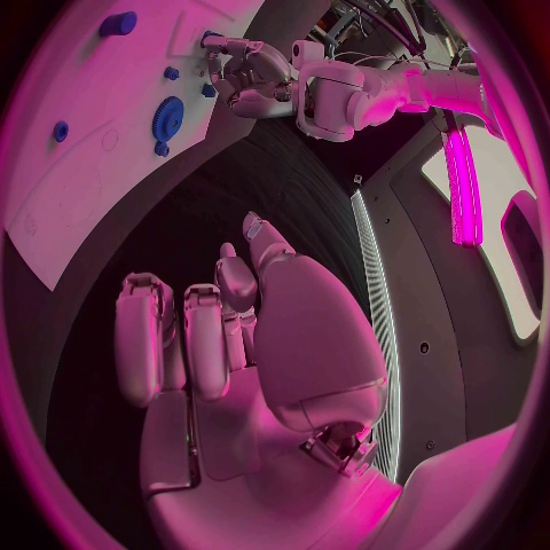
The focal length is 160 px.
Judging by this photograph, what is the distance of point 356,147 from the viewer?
7.223ft

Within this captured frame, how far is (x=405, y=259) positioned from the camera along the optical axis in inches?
51.85

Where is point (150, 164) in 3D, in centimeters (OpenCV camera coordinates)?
(-20.4, -15.0, 18.8)

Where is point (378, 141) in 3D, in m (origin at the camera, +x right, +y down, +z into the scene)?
(1.947, -1.935, 1.991)

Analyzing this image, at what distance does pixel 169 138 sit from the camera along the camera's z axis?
0.177 m

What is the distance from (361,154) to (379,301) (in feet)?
7.463

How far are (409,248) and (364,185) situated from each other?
170.6cm

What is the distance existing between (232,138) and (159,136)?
1.343ft

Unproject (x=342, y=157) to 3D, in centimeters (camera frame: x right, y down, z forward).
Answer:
(132.1, -175.3, 238.8)

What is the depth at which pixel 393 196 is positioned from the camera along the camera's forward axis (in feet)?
5.796

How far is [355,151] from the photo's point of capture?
7.403 ft

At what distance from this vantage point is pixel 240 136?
1.824 feet

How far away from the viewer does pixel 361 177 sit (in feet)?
8.173

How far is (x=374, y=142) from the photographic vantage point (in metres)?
2.038

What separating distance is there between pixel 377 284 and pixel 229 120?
1.762 meters

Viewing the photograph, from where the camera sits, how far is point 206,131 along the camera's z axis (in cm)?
30.1
